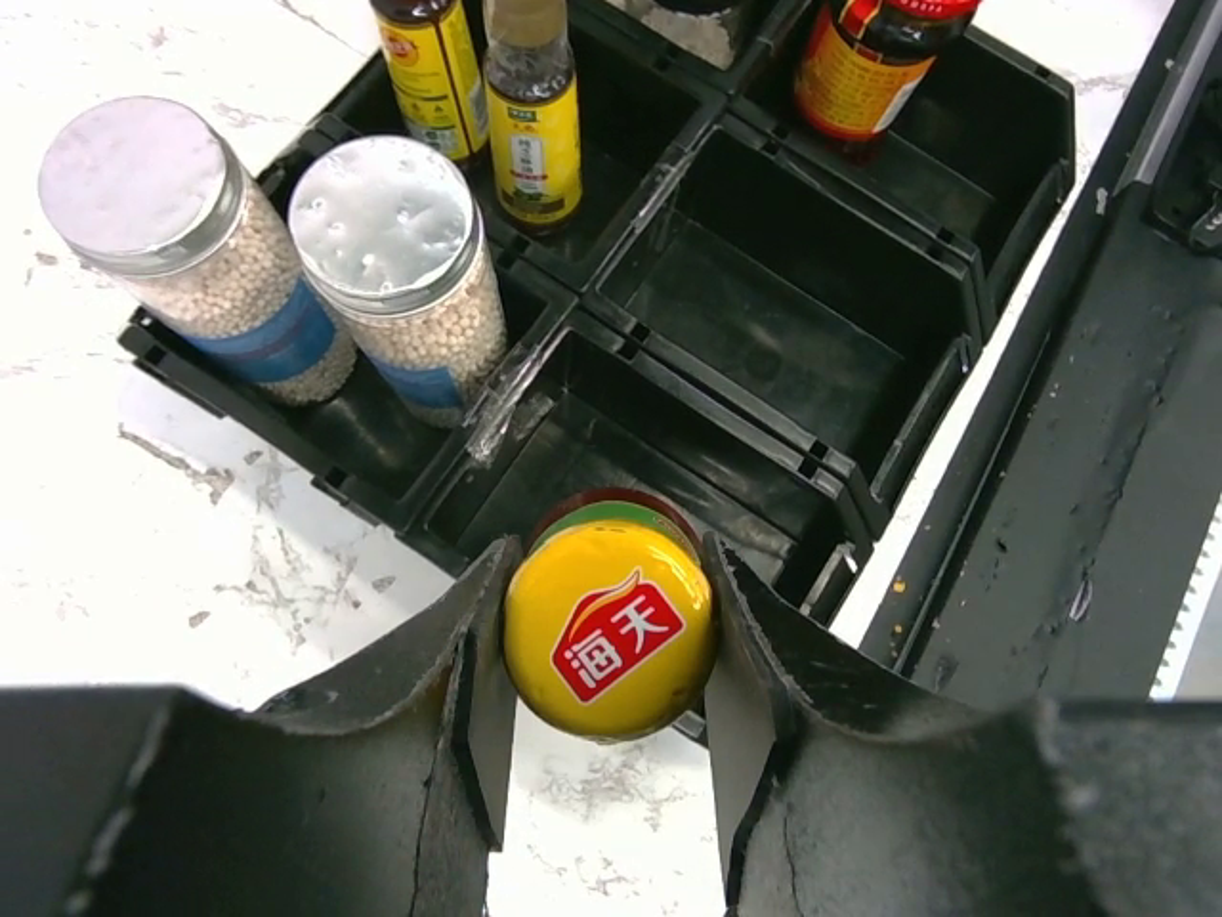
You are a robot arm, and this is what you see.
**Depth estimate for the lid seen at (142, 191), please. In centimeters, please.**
22.9 centimeters.

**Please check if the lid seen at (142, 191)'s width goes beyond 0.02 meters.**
Yes.

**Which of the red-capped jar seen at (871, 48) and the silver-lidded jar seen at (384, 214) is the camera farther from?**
The red-capped jar.

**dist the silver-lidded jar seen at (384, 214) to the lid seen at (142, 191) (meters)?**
0.075 meters.

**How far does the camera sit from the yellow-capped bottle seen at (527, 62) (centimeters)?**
28.4 centimeters.

